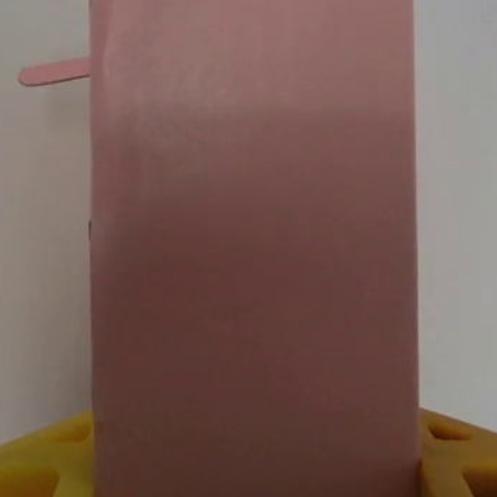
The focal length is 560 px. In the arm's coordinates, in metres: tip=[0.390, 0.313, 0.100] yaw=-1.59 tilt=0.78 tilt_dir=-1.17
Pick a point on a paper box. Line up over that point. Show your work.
Paper box: pixel (254, 200)
Going straight down, the gripper lands at: (68, 325)
Gap right in the picture ≈ -0.016 m (as if seen from straight overhead; perspective puts the point's pixel right of the landing spot)
Gap up in the picture ≈ 0.044 m
Picture right, in the arm's axes = (cos(yaw), sin(yaw)) = (cos(-1.59), sin(-1.59)) = (-0.019, -1.000)
Picture up, in the arm's axes = (-sin(yaw), cos(yaw)) = (1.000, -0.019)
Move = gap right × picture right + gap up × picture up = -0.016 × (-0.019, -1.000) + 0.044 × (1.000, -0.019) = (0.044, 0.015) m
New position = tip + move = (0.390, 0.313) + (0.044, 0.015) = (0.434, 0.328) m
Length of the move = √(0.044² + 0.015²) = 0.046 m
Lined up before moving (within 0.02 m)? 0.046 ≥ 0.02, so no
